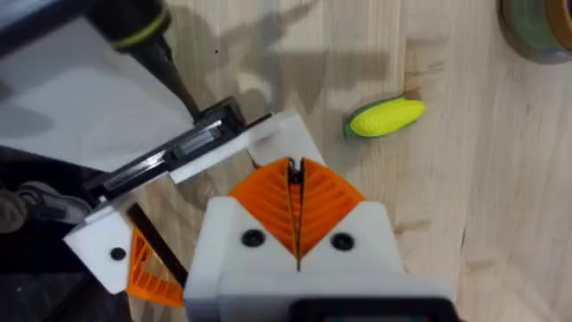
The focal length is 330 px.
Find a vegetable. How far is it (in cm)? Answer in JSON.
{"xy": [384, 116], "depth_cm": 35.2}
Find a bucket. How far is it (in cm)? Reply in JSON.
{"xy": [541, 26], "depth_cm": 29.6}
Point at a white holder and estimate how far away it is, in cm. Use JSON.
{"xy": [267, 134], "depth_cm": 20.0}
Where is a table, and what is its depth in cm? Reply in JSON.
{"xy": [447, 223], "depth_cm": 41.7}
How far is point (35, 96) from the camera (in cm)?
11.1
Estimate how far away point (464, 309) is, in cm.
45.1
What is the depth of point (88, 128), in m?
0.139
